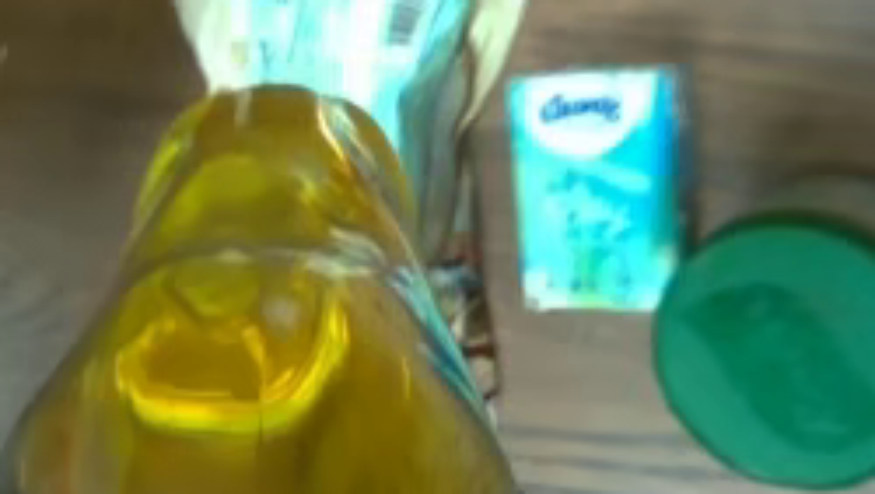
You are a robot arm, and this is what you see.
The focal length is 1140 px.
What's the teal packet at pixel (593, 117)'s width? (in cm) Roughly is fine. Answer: about 5 centimetres
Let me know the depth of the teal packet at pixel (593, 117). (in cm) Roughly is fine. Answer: about 35 centimetres
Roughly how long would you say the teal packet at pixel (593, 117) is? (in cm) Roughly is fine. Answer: about 7 centimetres
